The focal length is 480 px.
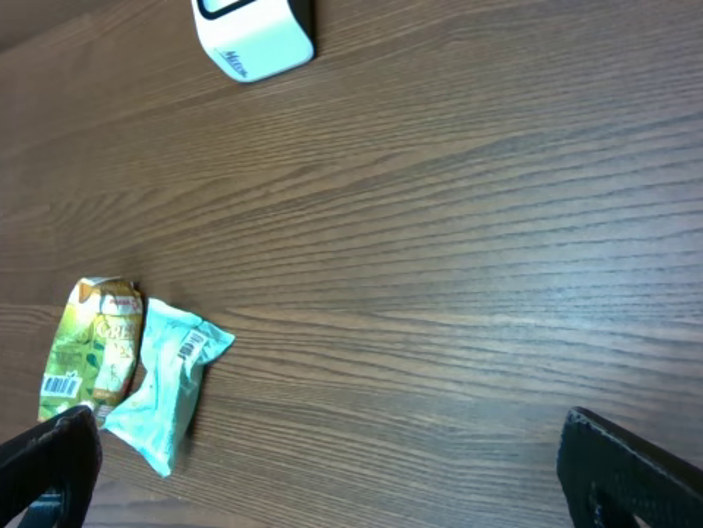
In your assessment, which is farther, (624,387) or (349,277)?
(349,277)

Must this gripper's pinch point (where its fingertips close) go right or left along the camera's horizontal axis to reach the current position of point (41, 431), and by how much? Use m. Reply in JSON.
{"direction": "left", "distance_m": 0.047}

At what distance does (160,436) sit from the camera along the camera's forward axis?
37.7 centimetres

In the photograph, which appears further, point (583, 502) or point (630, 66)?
point (630, 66)

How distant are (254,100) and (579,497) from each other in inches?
16.48

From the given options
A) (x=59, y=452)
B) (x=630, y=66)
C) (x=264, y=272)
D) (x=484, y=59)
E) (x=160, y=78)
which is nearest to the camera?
(x=59, y=452)

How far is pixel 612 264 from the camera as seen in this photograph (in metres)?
0.287

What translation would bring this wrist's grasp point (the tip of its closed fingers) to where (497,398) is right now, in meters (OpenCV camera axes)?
(0.096, 0.049, 0.207)

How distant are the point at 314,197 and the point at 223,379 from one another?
0.559 feet

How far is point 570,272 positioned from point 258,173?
26.2cm

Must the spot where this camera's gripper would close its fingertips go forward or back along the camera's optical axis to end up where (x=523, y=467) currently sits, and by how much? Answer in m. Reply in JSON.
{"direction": "forward", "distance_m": 0.194}

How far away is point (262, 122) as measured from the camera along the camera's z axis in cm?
42.7

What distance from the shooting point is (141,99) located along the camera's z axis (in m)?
0.511

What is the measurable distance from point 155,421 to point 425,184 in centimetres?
28.8

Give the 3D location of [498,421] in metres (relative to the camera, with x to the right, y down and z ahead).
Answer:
(0.091, 0.098, 0.299)

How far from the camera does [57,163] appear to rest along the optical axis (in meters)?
0.563

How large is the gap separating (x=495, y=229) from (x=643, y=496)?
0.849 ft

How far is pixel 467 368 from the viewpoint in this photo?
1.025 ft

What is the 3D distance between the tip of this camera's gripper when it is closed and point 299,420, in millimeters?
279

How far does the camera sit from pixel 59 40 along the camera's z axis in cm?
61.1

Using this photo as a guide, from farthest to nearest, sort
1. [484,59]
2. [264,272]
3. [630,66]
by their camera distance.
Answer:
[264,272] → [484,59] → [630,66]

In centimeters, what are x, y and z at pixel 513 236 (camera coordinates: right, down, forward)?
(10.5, -1.8, 31.4)

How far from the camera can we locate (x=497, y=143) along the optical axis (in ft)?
1.083

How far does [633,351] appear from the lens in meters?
0.275

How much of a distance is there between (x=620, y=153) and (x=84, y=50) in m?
0.611

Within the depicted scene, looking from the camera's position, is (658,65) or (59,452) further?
(658,65)

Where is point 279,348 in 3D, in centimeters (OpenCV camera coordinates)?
(-5.8, 6.7, 37.7)
